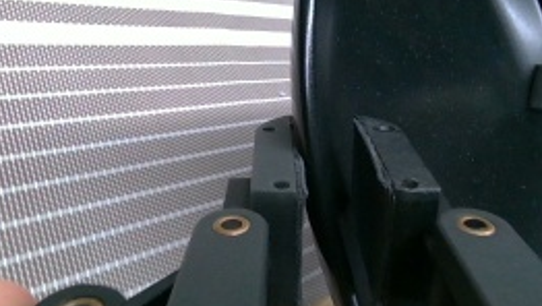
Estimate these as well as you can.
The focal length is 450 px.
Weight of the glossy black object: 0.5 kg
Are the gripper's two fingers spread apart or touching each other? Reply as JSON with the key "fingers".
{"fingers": "spread apart"}

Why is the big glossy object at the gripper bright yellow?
It isn't yellow; it's black.

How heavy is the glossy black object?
0.5 kg

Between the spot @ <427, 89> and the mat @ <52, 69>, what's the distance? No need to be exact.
Somewhere around 16 centimetres.

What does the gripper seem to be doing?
Gripping a black object by its rim

